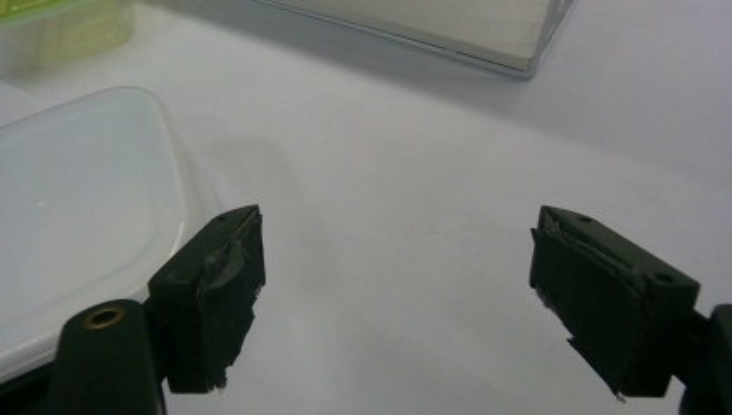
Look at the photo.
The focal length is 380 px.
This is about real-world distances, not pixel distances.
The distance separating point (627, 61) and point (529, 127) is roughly 3.6 in.
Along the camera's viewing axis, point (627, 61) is 9.8 in out.
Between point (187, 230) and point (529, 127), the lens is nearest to point (187, 230).
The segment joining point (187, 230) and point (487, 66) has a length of 8.6 in.
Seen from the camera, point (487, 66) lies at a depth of 10.1 in.
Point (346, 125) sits 9.7 in from the camera.
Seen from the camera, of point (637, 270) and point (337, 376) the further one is point (337, 376).
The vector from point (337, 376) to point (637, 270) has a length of 5.2 in.
